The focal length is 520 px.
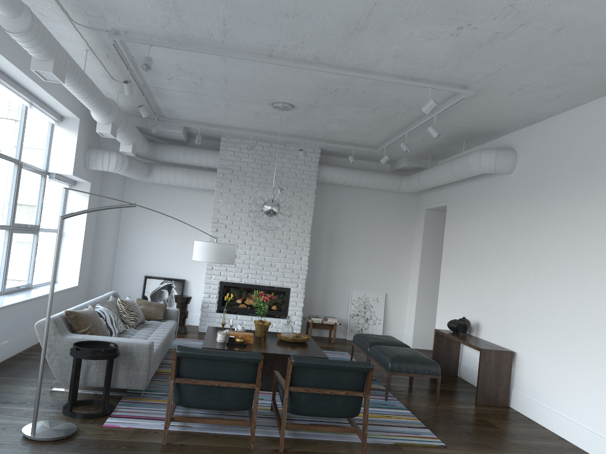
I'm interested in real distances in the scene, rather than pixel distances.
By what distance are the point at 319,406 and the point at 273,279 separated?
469 cm

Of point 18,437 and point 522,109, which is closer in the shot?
point 18,437

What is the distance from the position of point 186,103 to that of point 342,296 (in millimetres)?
4432

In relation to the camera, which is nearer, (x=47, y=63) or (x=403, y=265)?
(x=47, y=63)

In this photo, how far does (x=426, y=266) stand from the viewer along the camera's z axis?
920 cm

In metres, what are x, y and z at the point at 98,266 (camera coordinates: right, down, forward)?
(-3.35, 0.64, 8.59)

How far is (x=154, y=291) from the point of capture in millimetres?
8867

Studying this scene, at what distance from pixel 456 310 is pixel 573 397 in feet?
8.84

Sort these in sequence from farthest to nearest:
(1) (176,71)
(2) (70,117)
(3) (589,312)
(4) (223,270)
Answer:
(4) (223,270) → (2) (70,117) → (1) (176,71) → (3) (589,312)

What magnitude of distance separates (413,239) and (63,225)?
5881 millimetres

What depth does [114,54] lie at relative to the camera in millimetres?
5224

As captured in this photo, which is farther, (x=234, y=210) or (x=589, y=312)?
(x=234, y=210)

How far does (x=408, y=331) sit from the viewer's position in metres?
9.37

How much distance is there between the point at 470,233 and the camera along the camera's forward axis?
24.2 ft

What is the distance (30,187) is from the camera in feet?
103

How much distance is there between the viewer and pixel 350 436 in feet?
14.1

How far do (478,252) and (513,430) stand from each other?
103 inches

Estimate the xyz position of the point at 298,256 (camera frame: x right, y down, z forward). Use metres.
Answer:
(-0.07, 0.50, 8.70)

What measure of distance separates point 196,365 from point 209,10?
2672 mm

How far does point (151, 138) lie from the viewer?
871 cm

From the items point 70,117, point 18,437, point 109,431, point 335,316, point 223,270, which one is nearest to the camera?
point 18,437

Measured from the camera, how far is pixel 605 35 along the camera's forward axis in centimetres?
371

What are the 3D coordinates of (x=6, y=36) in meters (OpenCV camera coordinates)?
(-2.68, -1.73, 4.75)
